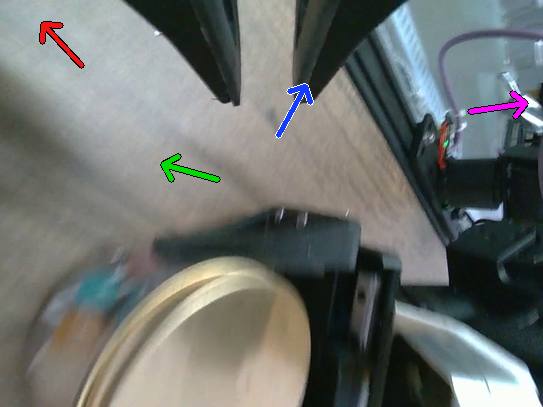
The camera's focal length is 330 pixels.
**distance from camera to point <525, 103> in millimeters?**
Around 694 millimetres

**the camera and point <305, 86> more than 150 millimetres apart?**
No

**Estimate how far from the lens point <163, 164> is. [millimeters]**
Around 155 millimetres

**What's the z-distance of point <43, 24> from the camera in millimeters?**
Around 118 millimetres

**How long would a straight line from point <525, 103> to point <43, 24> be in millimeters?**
Around 857 millimetres

